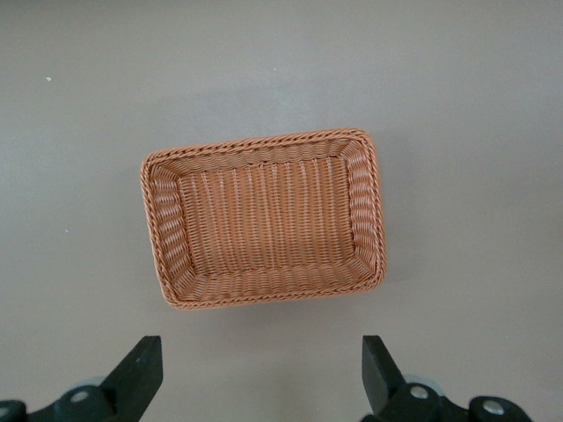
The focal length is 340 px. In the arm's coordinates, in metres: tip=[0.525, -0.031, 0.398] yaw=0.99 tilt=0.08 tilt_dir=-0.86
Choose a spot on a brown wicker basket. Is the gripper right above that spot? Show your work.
Brown wicker basket: pixel (254, 141)
Where the gripper would land: (283, 212)
Offset right in the image ≈ -0.037 m
Offset up in the image ≈ 0.112 m
Image right, in the arm's axes = (cos(yaw), sin(yaw)) = (cos(0.99), sin(0.99)) = (0.549, 0.836)
Image up, in the arm's axes = (-sin(yaw), cos(yaw)) = (-0.836, 0.549)
Move = offset right · image right + offset up · image up = -0.037 · (0.549, 0.836) + 0.112 · (-0.836, 0.549) = (-0.114, 0.031) m
Goal = tip + move = (0.525, -0.031) + (-0.114, 0.031) = (0.411, 0.000) m
Distance to move = √((-0.114)² + 0.031²) = 0.118 m
Lined up (within 0.02 m)? 0.118 ≥ 0.02, so no
